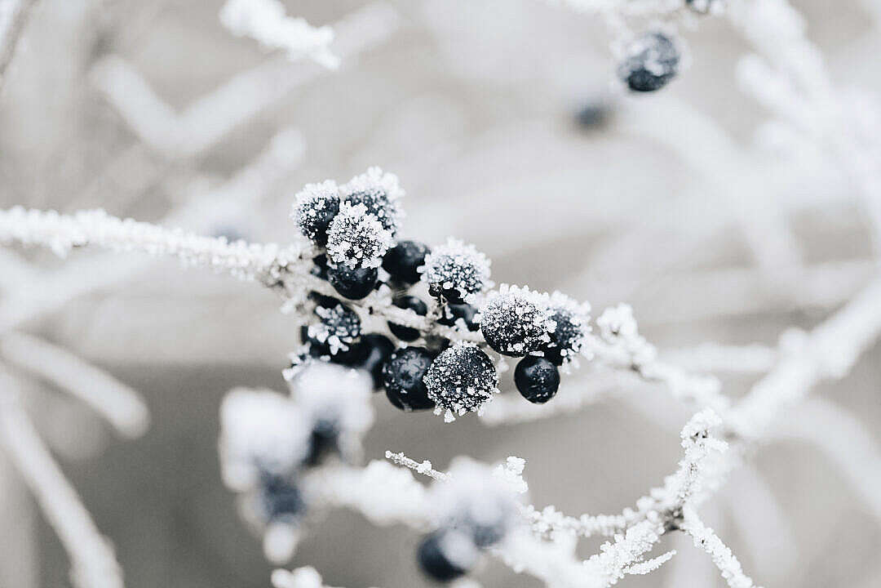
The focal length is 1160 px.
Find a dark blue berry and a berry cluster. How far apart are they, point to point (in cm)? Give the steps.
Dark blue berry: at (408, 379), depth ≈ 11.8 cm
Berry cluster: at (432, 315), depth ≈ 12.0 cm
Difference in the image plane ≈ 0.7 cm
Depth difference = 12.0 - 11.8 = 0.2 cm
Total distance = √(difference in the image plane² + depth difference²) = √(0.7² + 0.2²) = 0.7 cm
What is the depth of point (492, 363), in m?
0.12
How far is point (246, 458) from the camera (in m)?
0.09
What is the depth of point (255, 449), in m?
0.09
